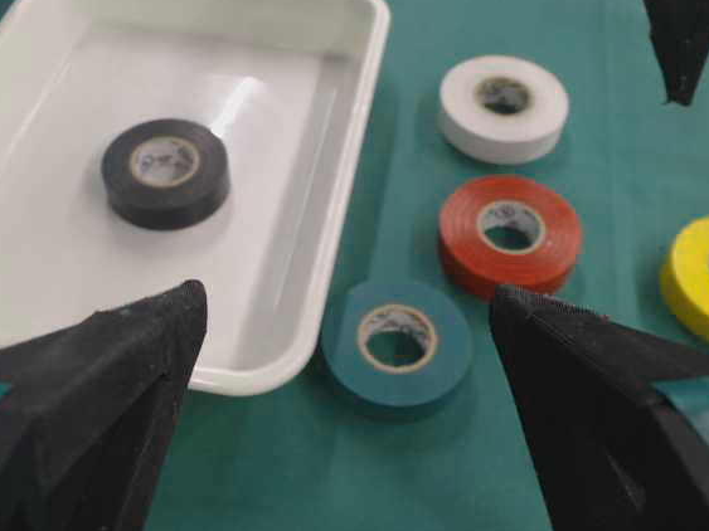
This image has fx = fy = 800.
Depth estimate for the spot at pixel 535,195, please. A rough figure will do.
roughly 429 mm
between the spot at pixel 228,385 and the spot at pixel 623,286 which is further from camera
the spot at pixel 623,286
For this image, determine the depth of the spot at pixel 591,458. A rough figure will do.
roughly 130 mm
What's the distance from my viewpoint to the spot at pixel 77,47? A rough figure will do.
roughly 512 mm
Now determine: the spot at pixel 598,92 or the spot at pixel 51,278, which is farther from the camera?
the spot at pixel 598,92
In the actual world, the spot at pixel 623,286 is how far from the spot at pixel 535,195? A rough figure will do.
roughly 66 mm
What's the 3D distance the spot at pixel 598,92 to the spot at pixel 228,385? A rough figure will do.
roughly 319 mm
